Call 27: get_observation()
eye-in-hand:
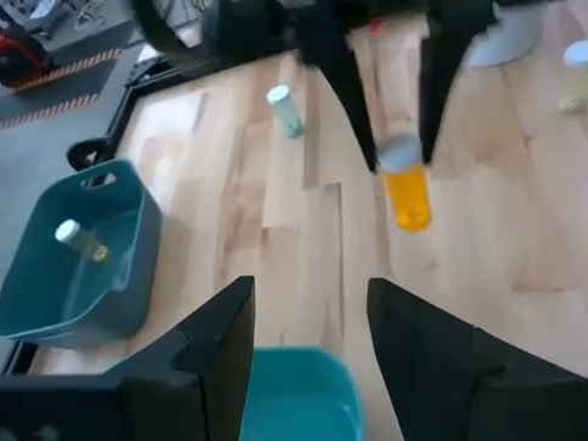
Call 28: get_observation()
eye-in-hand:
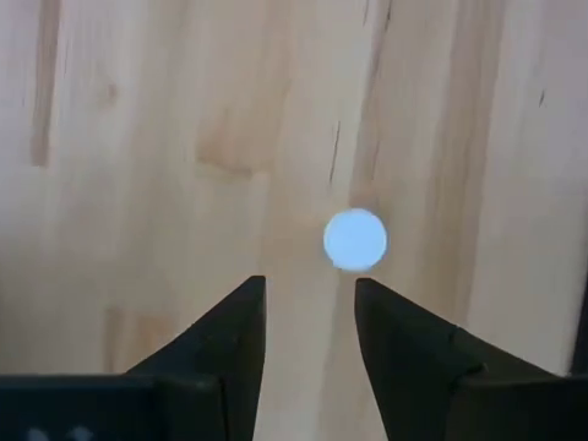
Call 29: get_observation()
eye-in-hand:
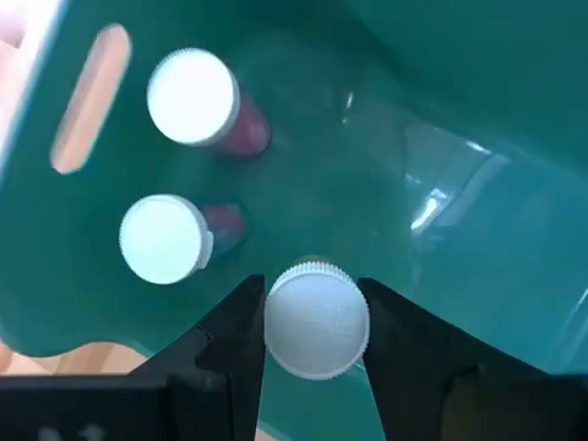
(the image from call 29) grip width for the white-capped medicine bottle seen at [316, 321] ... 3 centimetres
